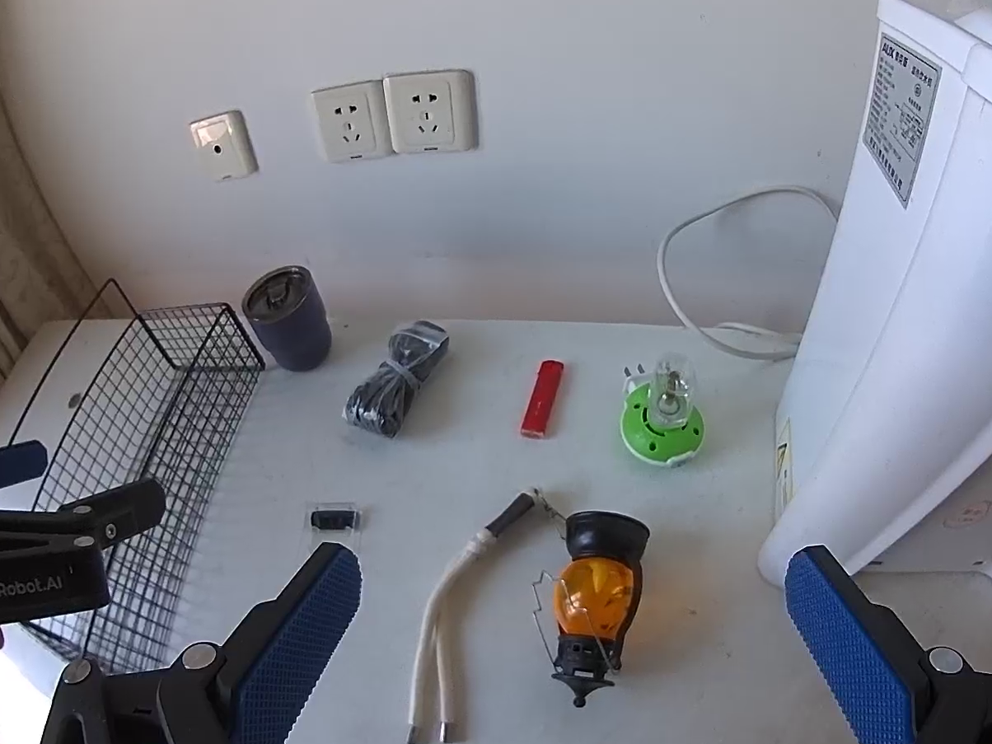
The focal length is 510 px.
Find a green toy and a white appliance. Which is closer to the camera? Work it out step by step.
Green toy: at (659, 421), depth ≈ 35.9 cm
White appliance: at (956, 376), depth ≈ 13.5 cm
Compare the depths: 13.5 < 35.9
Answer: white appliance
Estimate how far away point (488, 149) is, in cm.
44.5
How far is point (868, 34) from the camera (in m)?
0.292
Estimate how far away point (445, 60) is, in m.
0.369
